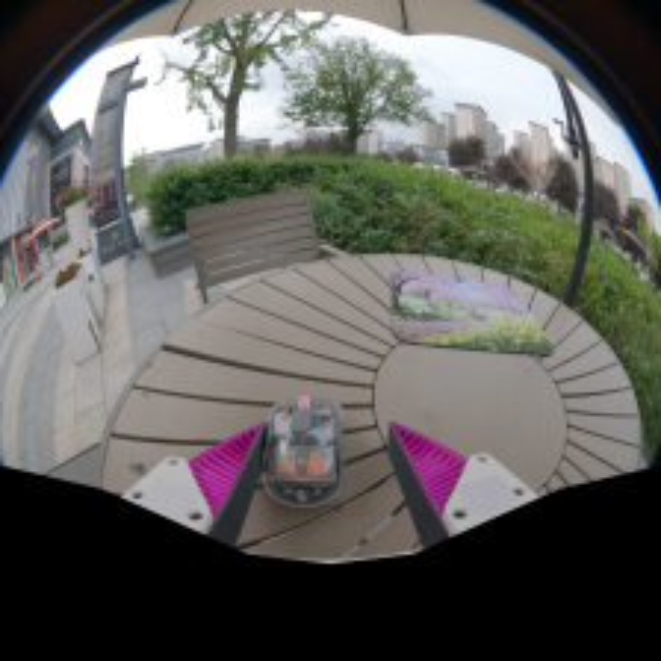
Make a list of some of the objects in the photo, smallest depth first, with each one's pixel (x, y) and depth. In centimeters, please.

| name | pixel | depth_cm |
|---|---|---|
| colorful floral placemat | [426, 308] | 36.8 |
| brown wooden chair | [240, 237] | 85.9 |
| green tree | [511, 169] | 374.3 |

